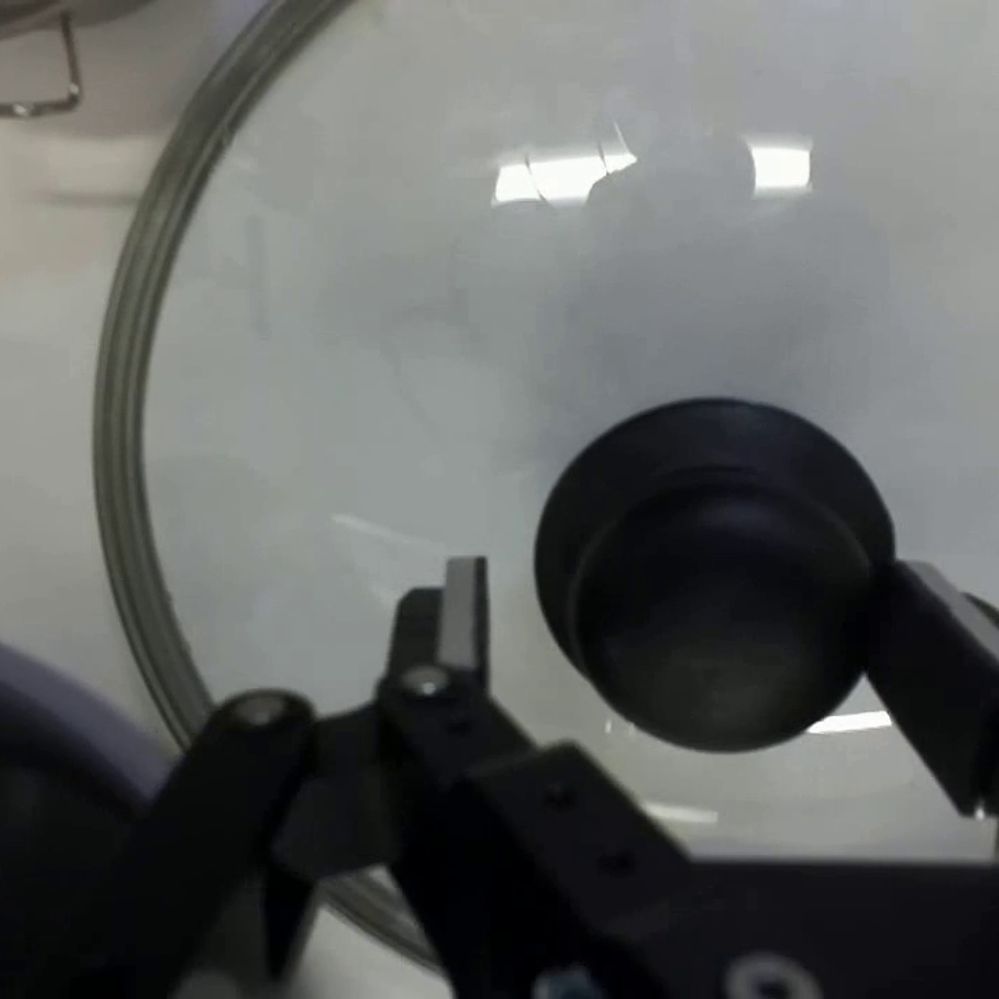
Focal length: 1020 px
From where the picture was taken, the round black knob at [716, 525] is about 16.4 centimetres away.
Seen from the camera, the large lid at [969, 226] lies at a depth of 19.2 centimetres.
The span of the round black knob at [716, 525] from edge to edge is 6.0 centimetres.
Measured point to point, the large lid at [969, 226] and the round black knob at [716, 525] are 8.2 centimetres apart.
